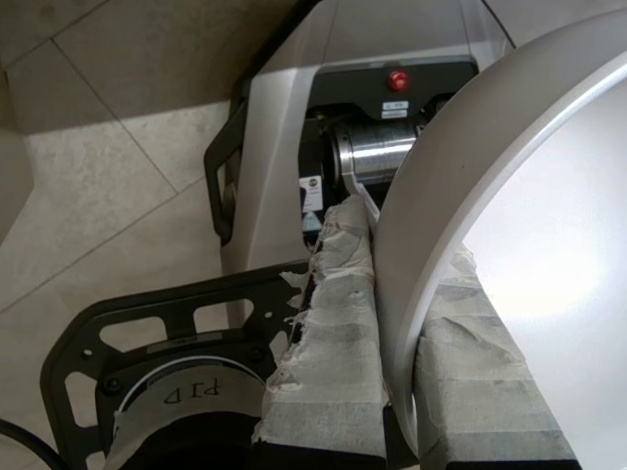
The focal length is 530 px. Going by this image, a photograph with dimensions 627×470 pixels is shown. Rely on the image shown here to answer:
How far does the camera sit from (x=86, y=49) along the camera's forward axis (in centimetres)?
90.0

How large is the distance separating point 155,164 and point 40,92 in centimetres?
21.5

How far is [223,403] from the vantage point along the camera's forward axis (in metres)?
0.25

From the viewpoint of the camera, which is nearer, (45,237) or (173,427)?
(173,427)

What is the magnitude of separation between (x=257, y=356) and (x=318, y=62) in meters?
0.55

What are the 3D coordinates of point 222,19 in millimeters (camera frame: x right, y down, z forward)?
(-155, -372, 929)

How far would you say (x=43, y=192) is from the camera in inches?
38.39

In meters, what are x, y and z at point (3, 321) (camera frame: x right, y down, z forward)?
(-0.599, 0.169, 1.047)

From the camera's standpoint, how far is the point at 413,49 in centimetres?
76.9

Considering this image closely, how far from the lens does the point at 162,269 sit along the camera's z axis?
1085mm

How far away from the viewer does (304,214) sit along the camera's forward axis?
868 millimetres

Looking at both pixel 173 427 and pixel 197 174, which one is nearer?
pixel 173 427

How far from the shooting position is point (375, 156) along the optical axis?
88.0 cm

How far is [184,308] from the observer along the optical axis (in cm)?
30.7

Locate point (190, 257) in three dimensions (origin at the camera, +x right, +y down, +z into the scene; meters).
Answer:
(-0.248, 0.047, 1.090)

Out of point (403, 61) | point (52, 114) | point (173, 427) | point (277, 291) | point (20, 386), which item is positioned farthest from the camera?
point (20, 386)

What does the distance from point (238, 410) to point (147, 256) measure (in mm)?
870

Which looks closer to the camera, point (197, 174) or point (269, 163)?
point (269, 163)

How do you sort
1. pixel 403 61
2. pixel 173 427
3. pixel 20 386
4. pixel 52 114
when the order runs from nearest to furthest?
pixel 173 427 → pixel 403 61 → pixel 52 114 → pixel 20 386

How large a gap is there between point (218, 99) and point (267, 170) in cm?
25.8

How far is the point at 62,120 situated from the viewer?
935mm

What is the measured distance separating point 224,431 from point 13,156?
0.75m
